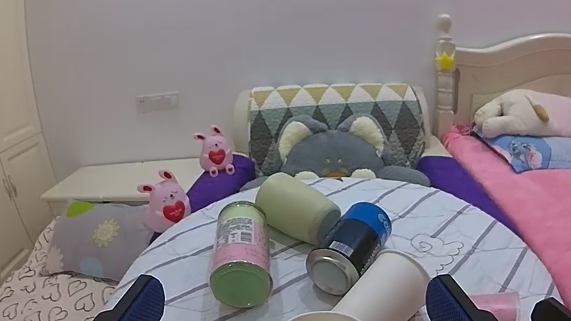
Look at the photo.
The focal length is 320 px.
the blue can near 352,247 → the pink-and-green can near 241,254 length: 0.113 metres
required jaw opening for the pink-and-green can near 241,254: 0.060 metres
